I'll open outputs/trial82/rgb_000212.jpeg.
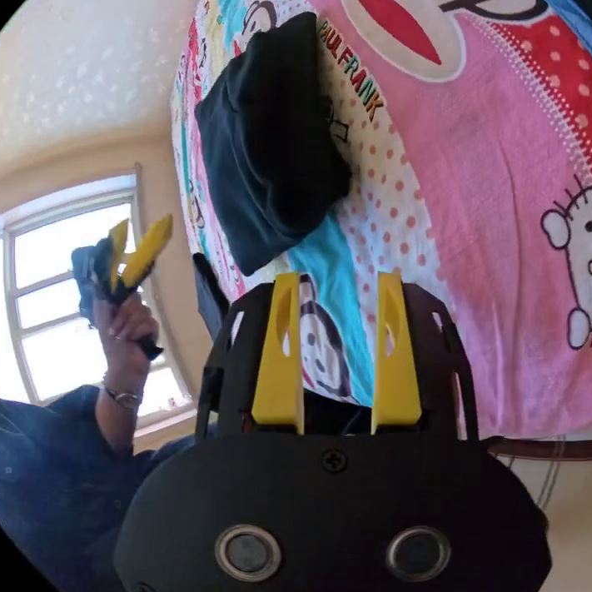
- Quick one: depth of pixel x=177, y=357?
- 59.9 inches
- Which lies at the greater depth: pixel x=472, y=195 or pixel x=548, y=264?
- pixel x=472, y=195
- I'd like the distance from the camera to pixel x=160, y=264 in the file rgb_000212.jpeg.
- 58.7 inches
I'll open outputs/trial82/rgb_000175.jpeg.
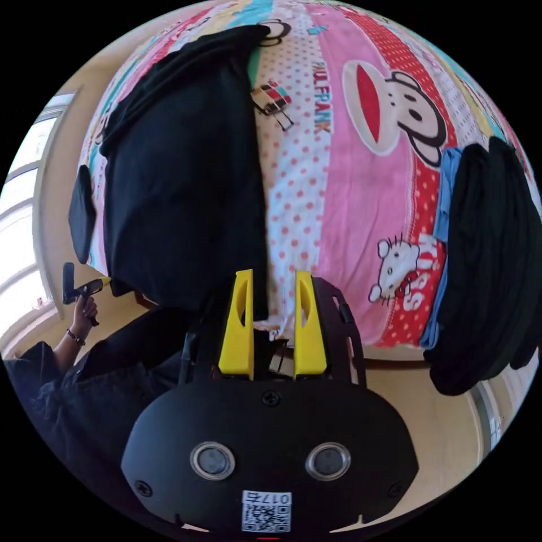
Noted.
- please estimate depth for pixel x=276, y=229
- 7.4 inches
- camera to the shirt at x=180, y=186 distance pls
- 7.5 inches
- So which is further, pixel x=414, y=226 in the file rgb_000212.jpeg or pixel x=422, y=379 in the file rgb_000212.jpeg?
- pixel x=414, y=226 in the file rgb_000212.jpeg
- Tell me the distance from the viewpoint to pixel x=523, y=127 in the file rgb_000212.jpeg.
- 2.6 inches
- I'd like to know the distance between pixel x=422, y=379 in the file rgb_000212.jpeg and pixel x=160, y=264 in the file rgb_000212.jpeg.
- 68.6 inches
